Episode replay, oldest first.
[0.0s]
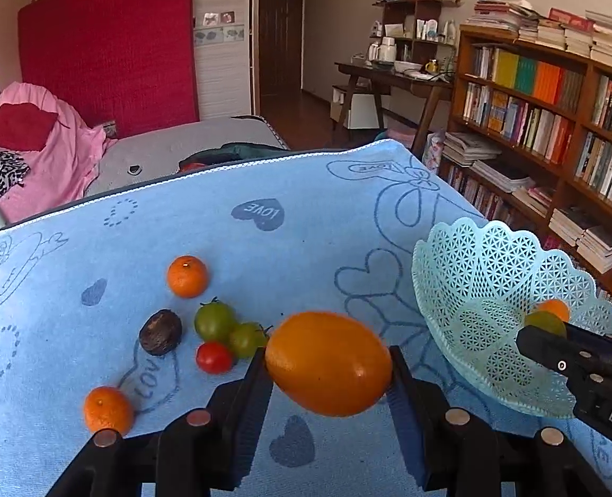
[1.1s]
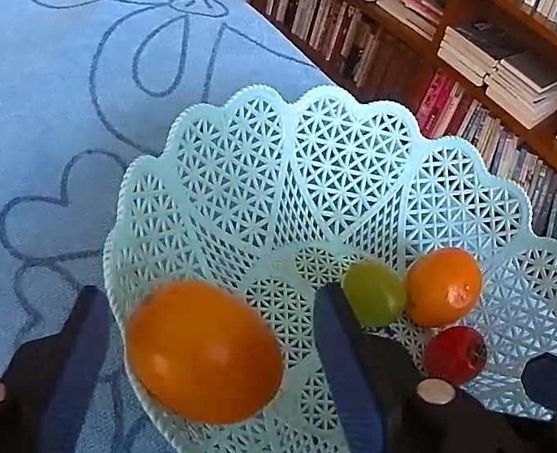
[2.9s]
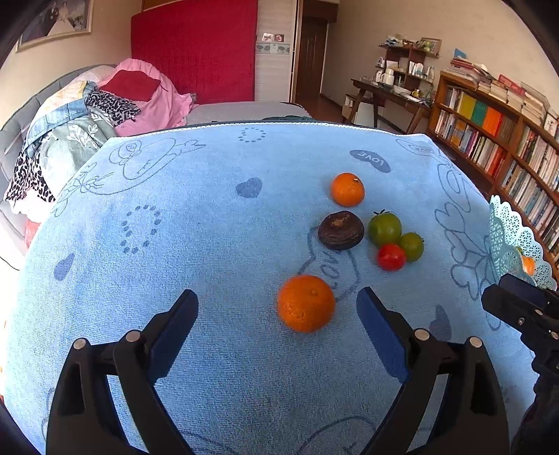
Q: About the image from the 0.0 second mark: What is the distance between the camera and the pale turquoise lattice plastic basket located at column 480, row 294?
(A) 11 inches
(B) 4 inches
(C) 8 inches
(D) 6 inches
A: (A)
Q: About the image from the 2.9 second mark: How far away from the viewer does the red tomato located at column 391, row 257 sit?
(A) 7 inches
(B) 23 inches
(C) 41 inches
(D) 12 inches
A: (A)
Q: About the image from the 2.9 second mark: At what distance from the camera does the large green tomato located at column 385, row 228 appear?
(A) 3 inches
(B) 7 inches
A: (B)
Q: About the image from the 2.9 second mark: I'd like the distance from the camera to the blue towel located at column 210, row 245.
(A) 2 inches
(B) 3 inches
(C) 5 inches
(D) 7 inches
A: (D)
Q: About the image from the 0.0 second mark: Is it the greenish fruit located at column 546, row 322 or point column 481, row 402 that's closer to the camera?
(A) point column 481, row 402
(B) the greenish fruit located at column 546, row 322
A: (B)
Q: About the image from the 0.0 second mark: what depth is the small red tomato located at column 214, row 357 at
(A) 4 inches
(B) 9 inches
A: (B)
